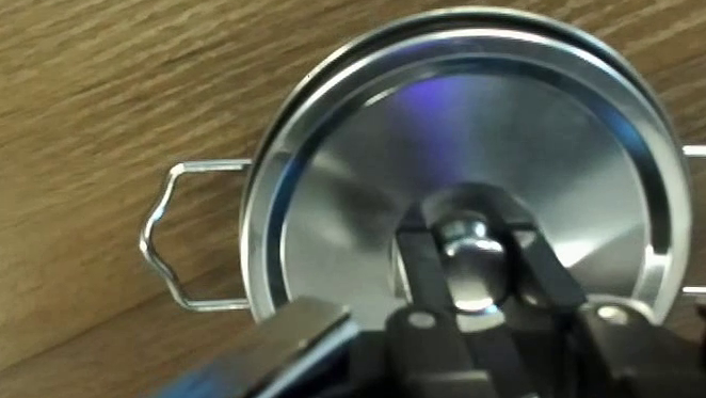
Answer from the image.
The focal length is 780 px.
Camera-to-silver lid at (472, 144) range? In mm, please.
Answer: 174
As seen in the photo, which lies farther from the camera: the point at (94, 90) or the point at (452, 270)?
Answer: point at (94, 90)
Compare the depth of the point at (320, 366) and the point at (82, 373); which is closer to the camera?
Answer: point at (320, 366)
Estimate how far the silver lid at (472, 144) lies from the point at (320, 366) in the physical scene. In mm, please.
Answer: 78
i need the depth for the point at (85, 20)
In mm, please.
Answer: 185
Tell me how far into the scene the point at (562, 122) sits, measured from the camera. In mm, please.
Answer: 173
